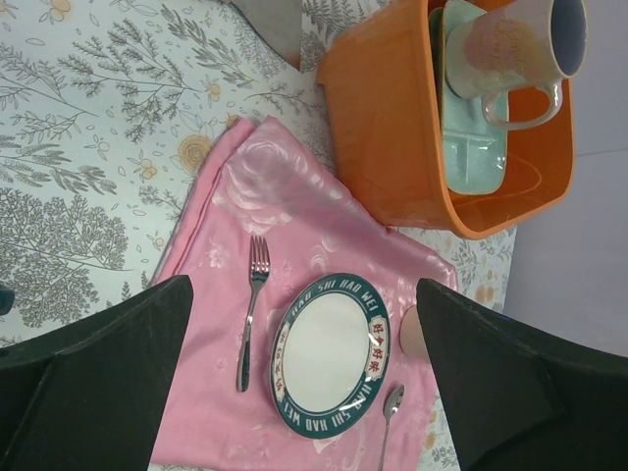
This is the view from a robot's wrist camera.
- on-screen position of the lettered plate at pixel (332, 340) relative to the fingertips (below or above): below
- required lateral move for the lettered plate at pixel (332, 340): right
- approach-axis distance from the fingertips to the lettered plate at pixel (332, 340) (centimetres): 13.0
